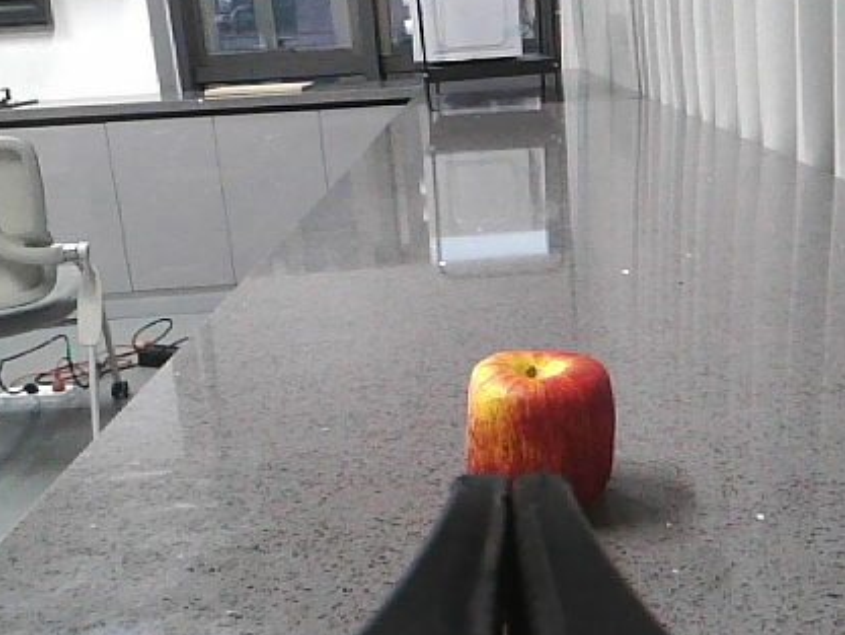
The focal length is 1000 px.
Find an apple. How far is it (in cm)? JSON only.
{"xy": [542, 410], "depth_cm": 41.1}
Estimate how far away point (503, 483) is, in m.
0.118
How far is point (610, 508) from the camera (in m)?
0.439
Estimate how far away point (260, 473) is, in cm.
50.1
